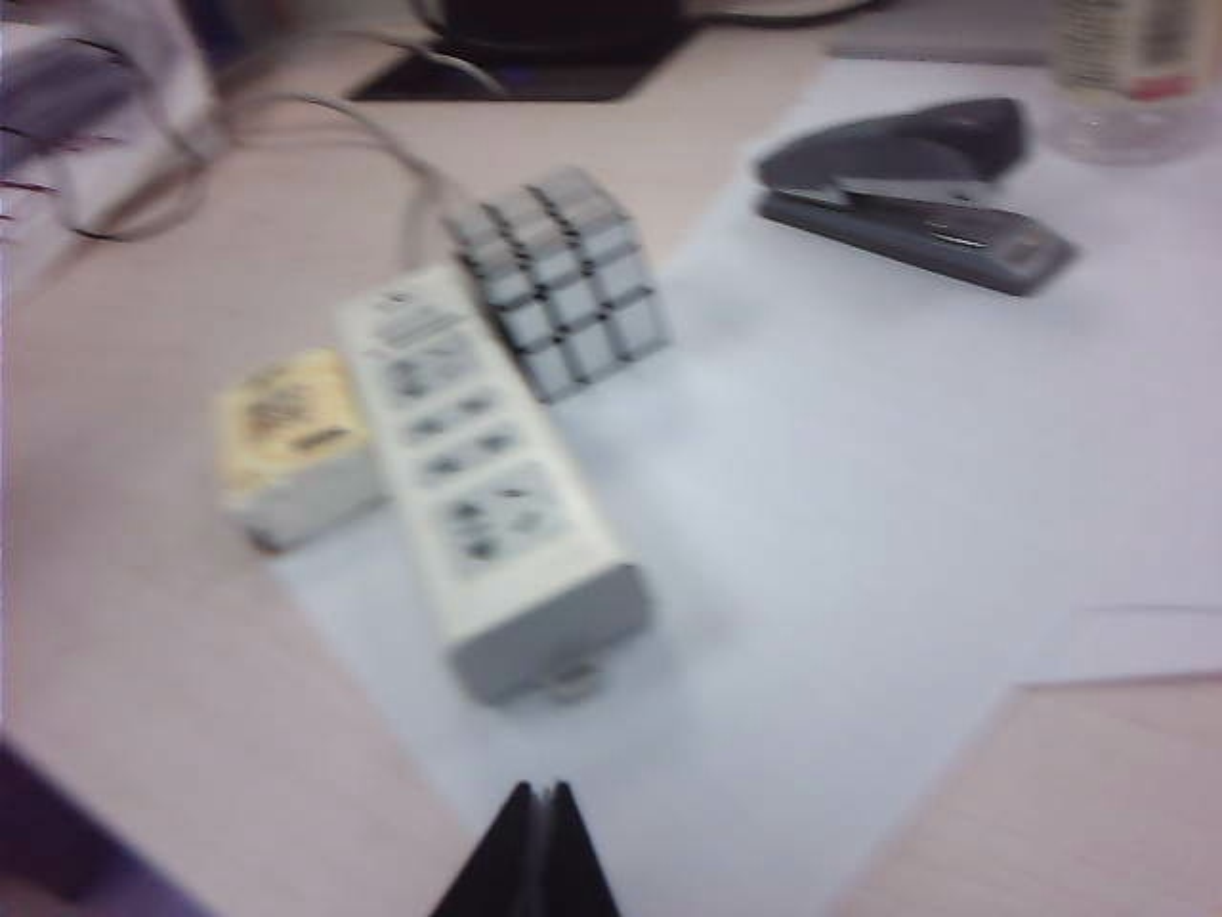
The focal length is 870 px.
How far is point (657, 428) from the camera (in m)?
0.309
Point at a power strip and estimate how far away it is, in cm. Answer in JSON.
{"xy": [527, 577], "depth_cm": 22.5}
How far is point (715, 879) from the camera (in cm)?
19.5
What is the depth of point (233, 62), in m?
0.807
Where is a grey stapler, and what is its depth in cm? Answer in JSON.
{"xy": [898, 186], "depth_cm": 33.1}
